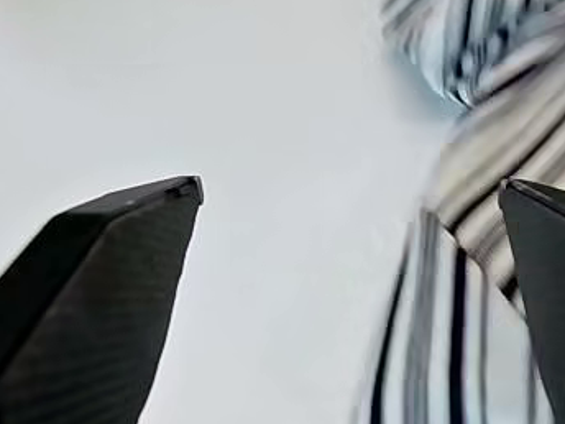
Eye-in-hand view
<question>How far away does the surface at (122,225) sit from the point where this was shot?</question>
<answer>0.08 m.</answer>
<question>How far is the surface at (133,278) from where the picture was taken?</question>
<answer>0.08 m.</answer>
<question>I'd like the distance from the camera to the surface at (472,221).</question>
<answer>0.15 m.</answer>
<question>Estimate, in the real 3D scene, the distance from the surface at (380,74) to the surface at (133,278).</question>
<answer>0.17 m.</answer>
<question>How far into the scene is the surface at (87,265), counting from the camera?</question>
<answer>0.07 m.</answer>
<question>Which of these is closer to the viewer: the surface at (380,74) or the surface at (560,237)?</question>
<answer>The surface at (560,237).</answer>
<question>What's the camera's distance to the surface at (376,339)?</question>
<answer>0.16 m.</answer>
